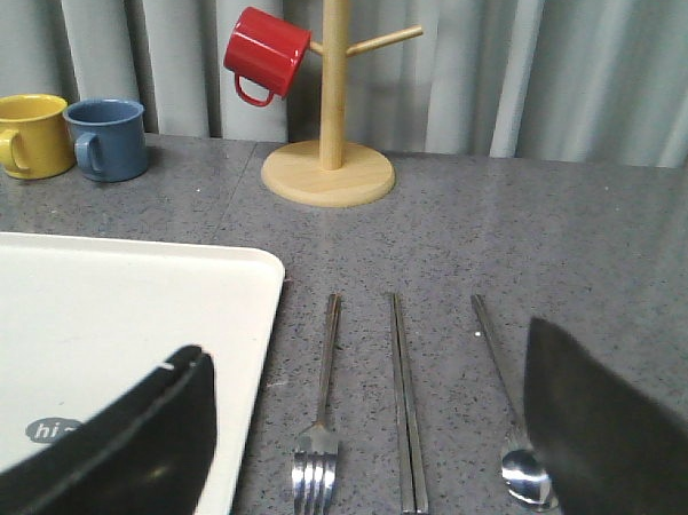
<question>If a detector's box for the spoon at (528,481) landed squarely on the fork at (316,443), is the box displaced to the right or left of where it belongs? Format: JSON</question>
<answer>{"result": "left"}</answer>
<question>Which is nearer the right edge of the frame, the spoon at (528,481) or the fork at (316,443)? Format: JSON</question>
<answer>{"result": "the spoon"}</answer>
